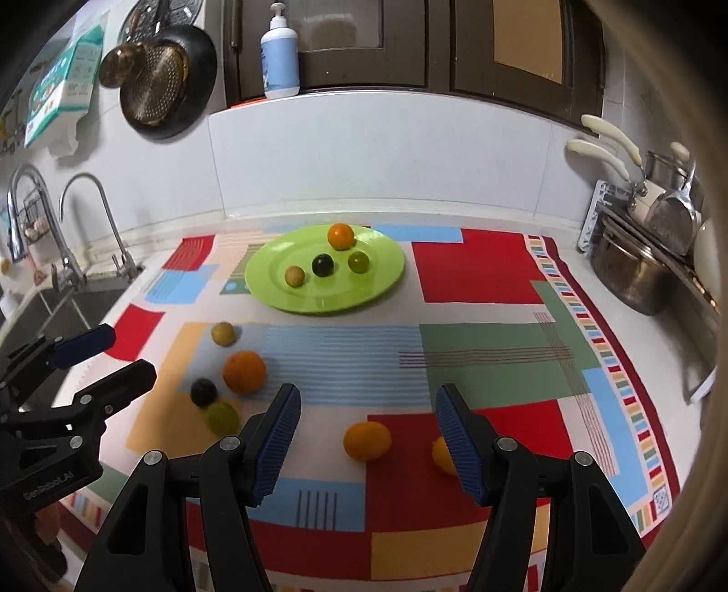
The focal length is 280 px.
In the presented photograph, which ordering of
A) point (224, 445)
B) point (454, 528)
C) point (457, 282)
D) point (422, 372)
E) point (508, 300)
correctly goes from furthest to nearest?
point (457, 282) > point (508, 300) > point (422, 372) > point (454, 528) > point (224, 445)

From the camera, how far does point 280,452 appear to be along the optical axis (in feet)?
0.278

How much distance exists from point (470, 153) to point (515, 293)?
23.9cm

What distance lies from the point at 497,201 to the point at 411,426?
41.6 centimetres

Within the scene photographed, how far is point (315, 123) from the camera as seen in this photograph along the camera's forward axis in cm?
35.6

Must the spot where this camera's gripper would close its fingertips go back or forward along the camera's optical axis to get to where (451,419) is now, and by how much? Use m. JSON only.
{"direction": "back", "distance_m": 0.035}

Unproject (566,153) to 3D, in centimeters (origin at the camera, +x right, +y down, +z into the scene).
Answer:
(36.3, -29.2, 35.2)

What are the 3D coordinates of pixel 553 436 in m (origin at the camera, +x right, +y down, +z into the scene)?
(0.168, 0.112, 0.195)

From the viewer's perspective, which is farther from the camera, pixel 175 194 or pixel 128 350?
pixel 175 194

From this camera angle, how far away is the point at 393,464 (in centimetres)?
19.2

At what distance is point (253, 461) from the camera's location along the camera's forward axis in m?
0.067

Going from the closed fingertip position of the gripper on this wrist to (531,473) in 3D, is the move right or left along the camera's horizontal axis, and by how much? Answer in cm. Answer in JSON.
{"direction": "right", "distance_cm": 4.4}

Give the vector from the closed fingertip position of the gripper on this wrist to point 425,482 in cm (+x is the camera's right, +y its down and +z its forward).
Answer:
(4.2, 9.0, 5.0)

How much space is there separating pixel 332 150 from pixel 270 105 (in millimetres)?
131

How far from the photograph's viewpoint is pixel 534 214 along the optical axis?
0.445 meters

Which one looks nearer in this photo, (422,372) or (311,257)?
(422,372)

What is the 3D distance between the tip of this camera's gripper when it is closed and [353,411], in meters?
0.111

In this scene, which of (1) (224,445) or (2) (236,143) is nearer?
(1) (224,445)

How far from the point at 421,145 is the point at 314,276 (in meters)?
0.266

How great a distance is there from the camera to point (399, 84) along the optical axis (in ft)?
1.176

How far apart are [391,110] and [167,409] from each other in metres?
0.484

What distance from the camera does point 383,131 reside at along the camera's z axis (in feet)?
1.204

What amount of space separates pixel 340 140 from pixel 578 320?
44.3 centimetres

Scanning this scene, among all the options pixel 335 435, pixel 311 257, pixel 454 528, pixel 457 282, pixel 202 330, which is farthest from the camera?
pixel 311 257

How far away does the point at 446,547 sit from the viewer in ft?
0.455

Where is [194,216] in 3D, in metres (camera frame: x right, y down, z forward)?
(-0.341, -0.191, 0.453)

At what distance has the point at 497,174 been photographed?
402 millimetres
